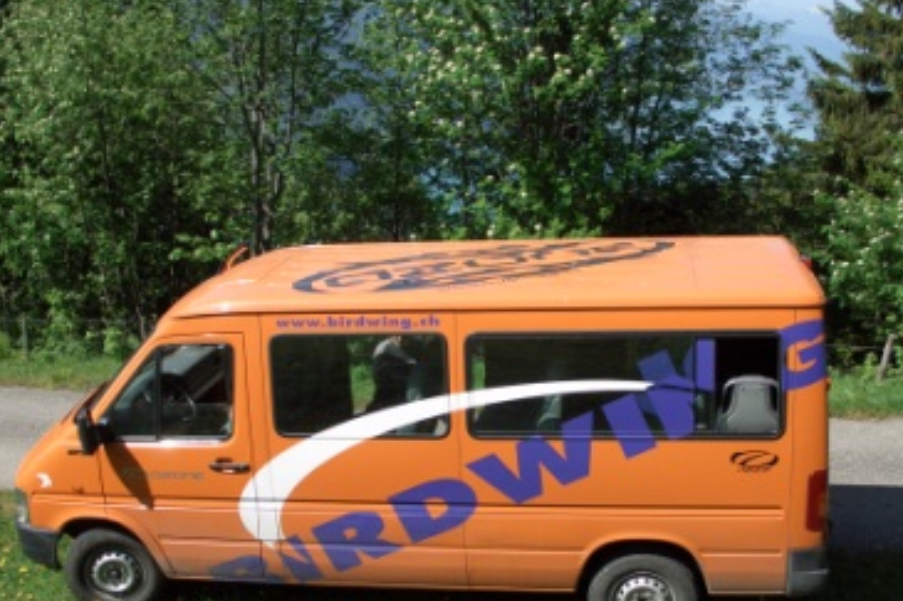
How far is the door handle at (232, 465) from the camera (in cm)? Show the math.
Endpoints: (209, 466), (250, 466)
Physical span: about 26.0 cm
Span in the image = 250 - 209 = 41 px
Focal length: about 1060 px
Distance = focal length * physical span / span in the image = 1060 * 26.0 / 41 = 672.2 cm
